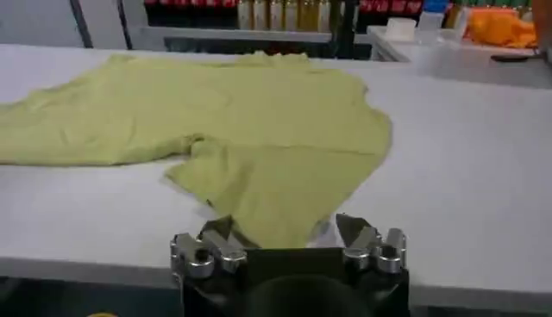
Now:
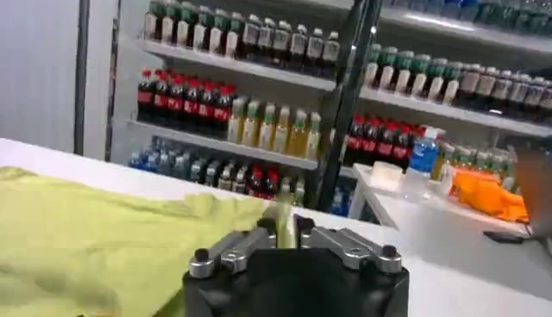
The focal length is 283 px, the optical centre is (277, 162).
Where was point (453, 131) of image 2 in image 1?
out of view
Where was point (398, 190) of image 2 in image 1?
[413, 39]
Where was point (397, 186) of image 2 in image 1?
[411, 37]
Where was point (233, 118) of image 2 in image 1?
[241, 2]
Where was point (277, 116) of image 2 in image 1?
out of view
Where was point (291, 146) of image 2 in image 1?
[303, 21]
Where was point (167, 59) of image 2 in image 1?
out of view
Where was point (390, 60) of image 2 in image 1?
out of view
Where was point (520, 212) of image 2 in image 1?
[530, 38]
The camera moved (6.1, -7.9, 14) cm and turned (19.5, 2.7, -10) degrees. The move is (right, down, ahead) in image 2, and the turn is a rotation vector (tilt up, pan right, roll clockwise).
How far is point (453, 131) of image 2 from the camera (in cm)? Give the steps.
Same point in image 1: out of view, so can't triangulate
Depth ≈ 152.0 cm
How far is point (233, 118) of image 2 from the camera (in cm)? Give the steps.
Same point in image 1: (241, 2)
Lens distortion: small
With the camera's turn undone = (241, 2) rotated by (-19.5, -2.7, 10) degrees = (250, 107)
Shift in x = 250 − 233 = 17 px
Pixels from centre = 250 − 277 = -27 px
Depth = (focal length × move right − pixels from centre × move ahead) ÷ shift = (283 × 6.1 − (-27) × 14) ÷ 17 = (1726.3 − (-378)) ÷ 17 = 2104.3 ÷ 17 = 123.8 cm
